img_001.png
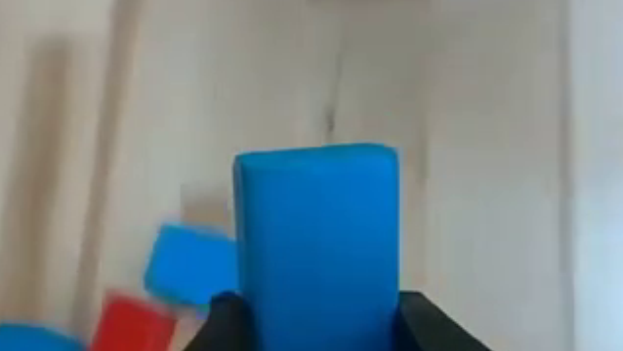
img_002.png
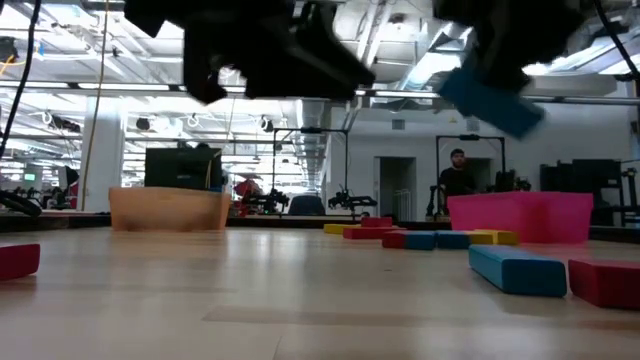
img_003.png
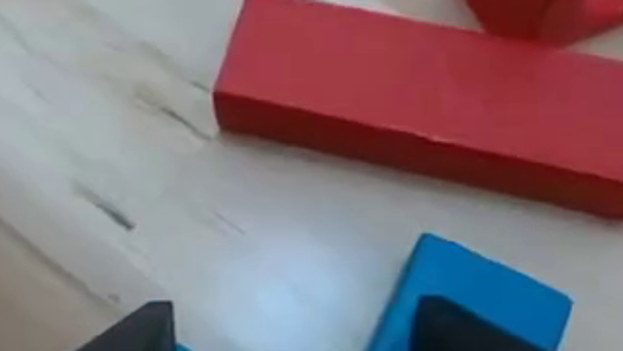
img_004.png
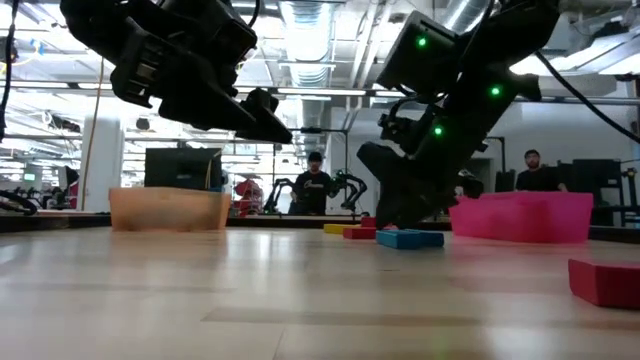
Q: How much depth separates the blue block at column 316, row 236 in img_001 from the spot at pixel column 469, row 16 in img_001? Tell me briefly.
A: That's about 13.3 cm.
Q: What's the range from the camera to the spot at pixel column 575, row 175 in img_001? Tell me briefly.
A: I'd estimate 20.3 cm.
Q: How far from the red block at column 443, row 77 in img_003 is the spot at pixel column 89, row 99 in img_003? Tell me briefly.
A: About 7.9 cm apart.
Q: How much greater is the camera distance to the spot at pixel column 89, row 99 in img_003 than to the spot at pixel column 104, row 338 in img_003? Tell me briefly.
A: 6.1 cm more distance.
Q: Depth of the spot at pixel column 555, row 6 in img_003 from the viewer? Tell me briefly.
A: The spot at pixel column 555, row 6 in img_003 sits about 13.8 cm away.
